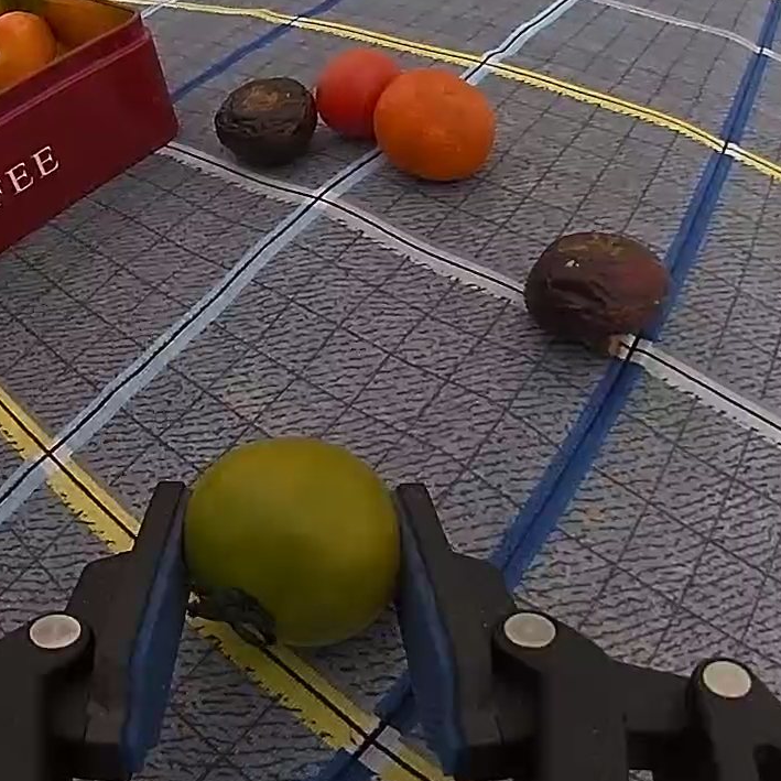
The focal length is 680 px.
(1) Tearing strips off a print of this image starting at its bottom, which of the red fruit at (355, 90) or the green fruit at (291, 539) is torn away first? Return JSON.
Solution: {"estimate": "the green fruit"}
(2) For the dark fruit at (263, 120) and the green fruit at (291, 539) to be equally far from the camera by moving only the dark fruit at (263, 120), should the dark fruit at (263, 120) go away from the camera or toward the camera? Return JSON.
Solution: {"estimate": "toward the camera"}
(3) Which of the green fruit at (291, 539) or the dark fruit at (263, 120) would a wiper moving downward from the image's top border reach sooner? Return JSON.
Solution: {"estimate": "the dark fruit"}
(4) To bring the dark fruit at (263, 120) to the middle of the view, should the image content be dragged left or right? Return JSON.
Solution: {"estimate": "right"}
